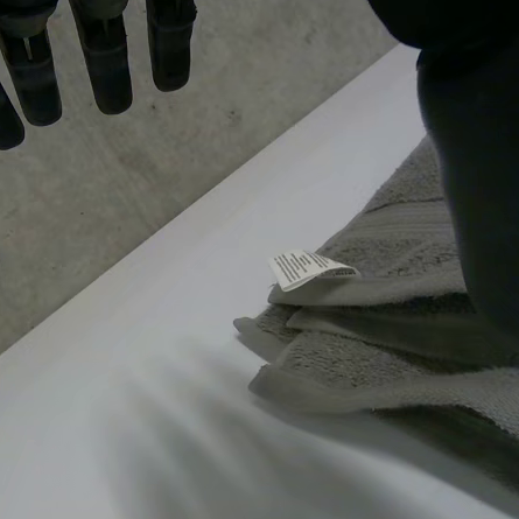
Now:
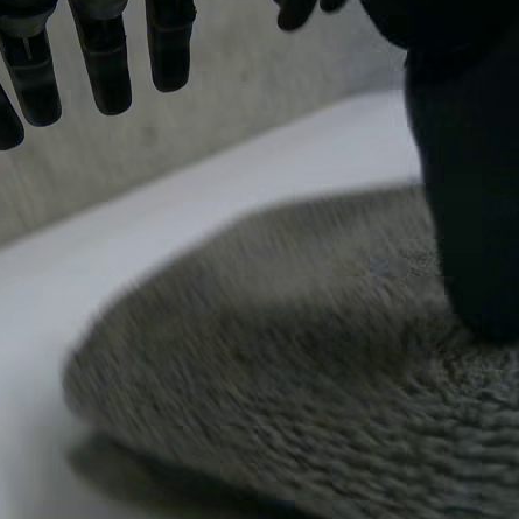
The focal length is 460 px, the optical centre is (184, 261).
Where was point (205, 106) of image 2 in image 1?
[279, 78]
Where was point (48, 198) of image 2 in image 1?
[160, 197]
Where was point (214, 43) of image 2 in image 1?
[275, 17]
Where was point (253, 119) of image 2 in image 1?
[325, 78]
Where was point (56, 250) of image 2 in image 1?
[186, 238]
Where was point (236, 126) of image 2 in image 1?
[310, 89]
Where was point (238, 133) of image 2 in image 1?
[314, 96]
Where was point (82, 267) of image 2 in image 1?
[220, 247]
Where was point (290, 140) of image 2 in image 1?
[369, 89]
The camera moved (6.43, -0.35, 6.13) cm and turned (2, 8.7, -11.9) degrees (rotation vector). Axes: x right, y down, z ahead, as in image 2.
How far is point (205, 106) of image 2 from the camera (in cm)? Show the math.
In image 1: (279, 78)
Lens distortion: small
Without the rotation = (279, 78) rotated by (-2, -8.7, 11.9) degrees = (240, 116)
Shift in x = 240 − 205 = 35 px
Pixels from centre = 240 − 184 = 56 px
Depth = (focal length × move right − pixels from centre × move ahead) / shift = (460 × 6.43 − 56 × 6.13) / 35 = (2957.8 − 343.28) / 35 = 2614.52 / 35 = 74.7 cm
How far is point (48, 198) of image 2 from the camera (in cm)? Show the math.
In image 1: (160, 197)
Lens distortion: small
Without the rotation = (160, 197) rotated by (-2, -8.7, 11.9) degrees = (102, 201)
Shift in x = 102 − 48 = 54 px
Pixels from centre = 102 − 184 = -82 px
Depth = (focal length × move right − pixels from centre × move ahead) / shift = (460 × 6.43 − (-82) × 6.13) / 54 = (2957.8 − (-502.66)) / 54 = 3460.46 / 54 = 64.1 cm
